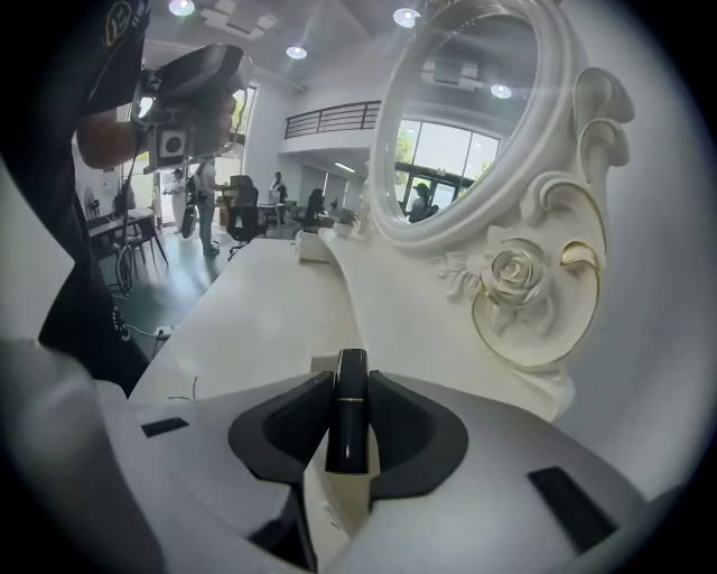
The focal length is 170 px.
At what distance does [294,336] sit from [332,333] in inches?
2.54

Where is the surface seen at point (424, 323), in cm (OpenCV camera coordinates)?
(9.0, 4.9, 21.5)

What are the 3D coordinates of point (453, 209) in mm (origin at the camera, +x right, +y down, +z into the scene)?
(129, -105, 198)

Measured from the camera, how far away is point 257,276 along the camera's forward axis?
402 mm

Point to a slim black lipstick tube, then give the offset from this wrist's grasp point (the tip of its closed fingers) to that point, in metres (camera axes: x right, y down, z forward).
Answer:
[350, 422], offset (0.003, 0.033, -0.016)

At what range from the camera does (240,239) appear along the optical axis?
2000mm

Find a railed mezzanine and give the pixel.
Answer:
[331,116]

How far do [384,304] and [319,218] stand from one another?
12.508ft

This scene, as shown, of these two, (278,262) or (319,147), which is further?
(319,147)

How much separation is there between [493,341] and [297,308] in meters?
0.319

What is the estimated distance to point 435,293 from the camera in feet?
0.812

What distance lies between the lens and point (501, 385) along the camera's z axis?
0.430 feet

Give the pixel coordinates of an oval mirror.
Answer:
[476, 130]

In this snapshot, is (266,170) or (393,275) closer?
(393,275)

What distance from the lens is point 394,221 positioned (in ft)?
1.169

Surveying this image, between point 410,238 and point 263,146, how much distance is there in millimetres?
5257

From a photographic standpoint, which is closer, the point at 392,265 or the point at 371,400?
the point at 371,400

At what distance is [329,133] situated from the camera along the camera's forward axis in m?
3.263

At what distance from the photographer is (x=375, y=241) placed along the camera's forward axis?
1.521ft

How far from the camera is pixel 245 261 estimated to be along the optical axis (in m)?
0.464
